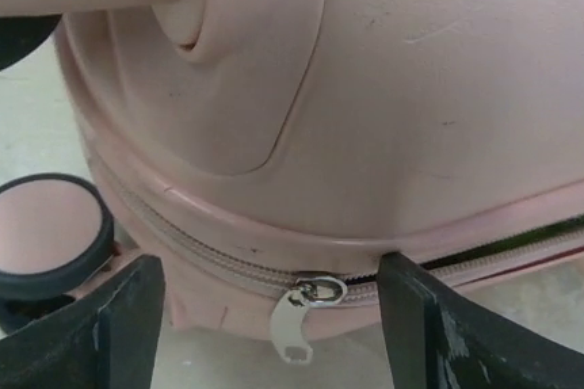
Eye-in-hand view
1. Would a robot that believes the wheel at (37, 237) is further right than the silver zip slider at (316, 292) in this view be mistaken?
yes
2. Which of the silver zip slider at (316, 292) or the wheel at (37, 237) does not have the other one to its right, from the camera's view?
the silver zip slider
